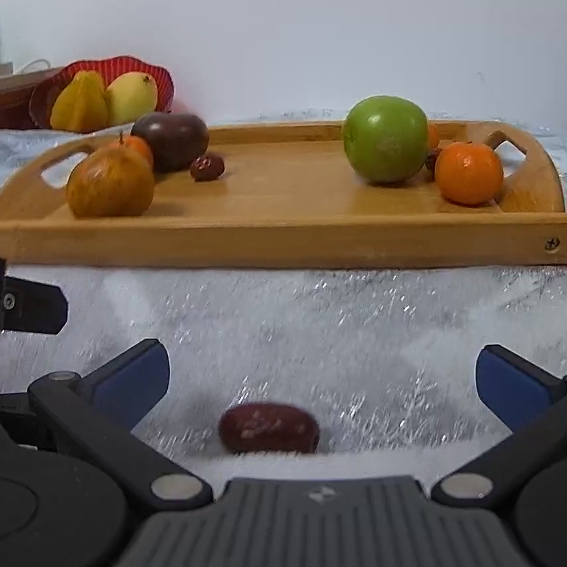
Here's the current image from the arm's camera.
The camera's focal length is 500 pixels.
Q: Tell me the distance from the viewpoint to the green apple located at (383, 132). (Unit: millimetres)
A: 308 millimetres.
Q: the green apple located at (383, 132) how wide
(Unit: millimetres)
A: 56 millimetres.
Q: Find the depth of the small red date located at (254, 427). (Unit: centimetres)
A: 14 centimetres.
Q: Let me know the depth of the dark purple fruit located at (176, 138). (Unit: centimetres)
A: 37 centimetres.
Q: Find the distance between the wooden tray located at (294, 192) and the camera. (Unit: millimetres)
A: 325 millimetres.
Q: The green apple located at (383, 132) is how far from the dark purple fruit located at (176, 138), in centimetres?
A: 17 centimetres.
